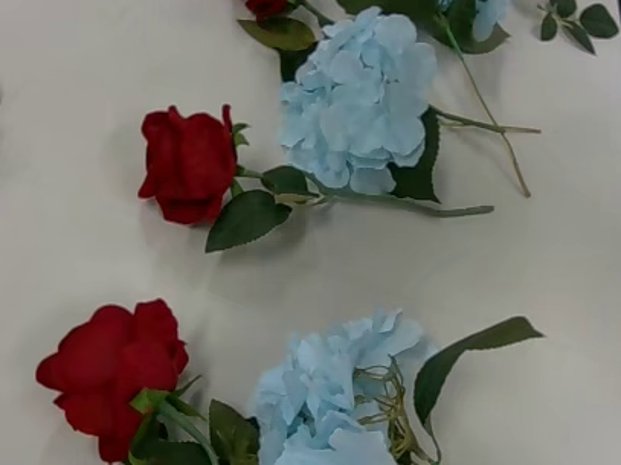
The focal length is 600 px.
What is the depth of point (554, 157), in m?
0.630
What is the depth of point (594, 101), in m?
0.704
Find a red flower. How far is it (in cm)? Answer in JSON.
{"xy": [98, 371], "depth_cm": 32.3}
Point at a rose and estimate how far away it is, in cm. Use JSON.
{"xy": [189, 171], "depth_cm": 40.4}
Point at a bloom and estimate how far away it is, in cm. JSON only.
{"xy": [365, 96], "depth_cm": 46.6}
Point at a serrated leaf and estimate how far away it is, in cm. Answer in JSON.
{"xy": [252, 215], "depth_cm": 43.0}
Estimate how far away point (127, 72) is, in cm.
50.6
